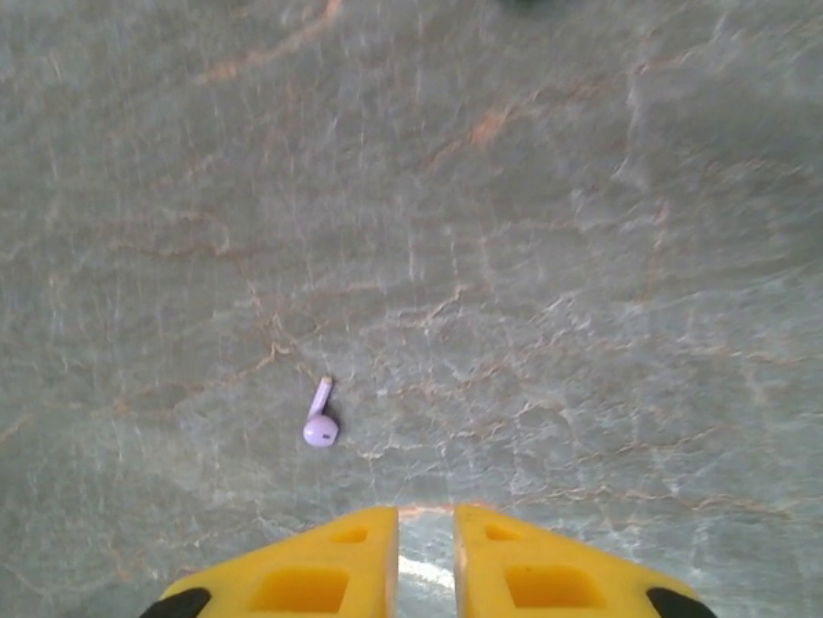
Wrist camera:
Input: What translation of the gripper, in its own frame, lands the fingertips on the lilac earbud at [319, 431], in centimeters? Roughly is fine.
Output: left 5 cm; down 9 cm; forward 14 cm
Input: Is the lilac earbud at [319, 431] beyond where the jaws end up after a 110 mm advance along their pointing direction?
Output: yes
